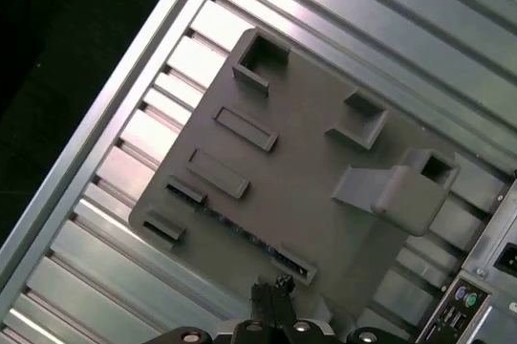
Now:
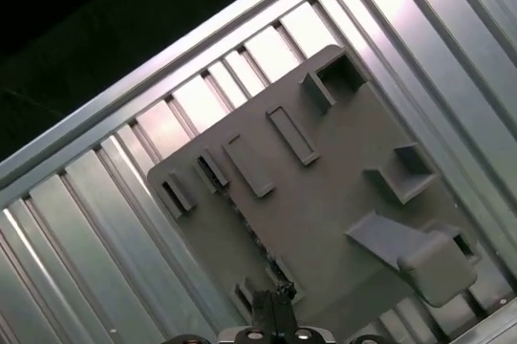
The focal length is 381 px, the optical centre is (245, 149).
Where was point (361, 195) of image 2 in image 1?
[332, 156]
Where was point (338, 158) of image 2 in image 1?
[297, 131]
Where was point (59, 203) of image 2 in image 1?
[59, 281]
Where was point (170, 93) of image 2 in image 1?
[118, 137]
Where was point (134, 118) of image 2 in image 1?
[95, 174]
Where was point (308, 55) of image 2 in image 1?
[230, 49]
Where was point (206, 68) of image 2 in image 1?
[142, 99]
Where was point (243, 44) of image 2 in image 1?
[166, 63]
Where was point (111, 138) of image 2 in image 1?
[81, 201]
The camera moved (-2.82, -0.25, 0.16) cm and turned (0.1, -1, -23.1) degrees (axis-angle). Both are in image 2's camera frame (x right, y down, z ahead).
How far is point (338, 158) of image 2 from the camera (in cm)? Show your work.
Match in image 1: (297, 131)
Lens distortion: small
With the camera's turn undone = (297, 131) rotated by (-0.1, 1, 23.1) degrees = (306, 155)
Disparity in x = 306 - 338 = -32 px
Pixels from centre = 306 - 245 = 61 px
Depth = (focal length * move right - pixels from centre * move ahead) / disparity = (381 * (-2.82) - 61 * 0.16) / (-32) = (-1074.42 - 9.76) / (-32) = -1084.18 / (-32) = 33.9 cm
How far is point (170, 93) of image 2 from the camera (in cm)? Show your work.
Match in image 1: (118, 137)
Lens distortion: small
With the camera's turn undone = (118, 137) rotated by (-0.1, 1, 23.1) degrees = (140, 90)
Disparity in x = 140 - 170 = -30 px
Pixels from centre = 140 - 245 = -105 px
Depth = (focal length * move right - pixels from centre * move ahead) / disparity = (381 * (-2.82) - (-105) * 0.16) / (-30) = (-1074.42 - (-16.8)) / (-30) = -1057.62 / (-30) = 35.3 cm
